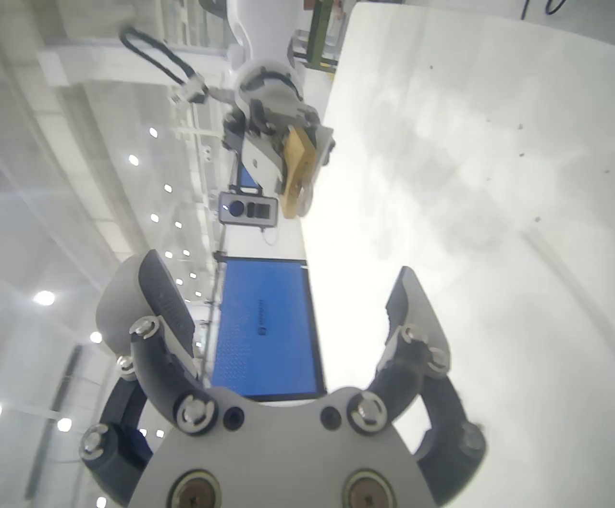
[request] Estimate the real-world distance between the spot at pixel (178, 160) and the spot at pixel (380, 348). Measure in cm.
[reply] 562.1 cm
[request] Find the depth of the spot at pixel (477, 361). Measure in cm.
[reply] 17.8 cm
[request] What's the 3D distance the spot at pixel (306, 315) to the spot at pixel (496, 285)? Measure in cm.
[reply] 233.6 cm
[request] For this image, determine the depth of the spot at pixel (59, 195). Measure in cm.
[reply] 383.2 cm
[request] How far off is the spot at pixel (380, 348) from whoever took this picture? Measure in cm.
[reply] 31.6 cm
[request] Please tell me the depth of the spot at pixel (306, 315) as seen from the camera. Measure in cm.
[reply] 242.6 cm
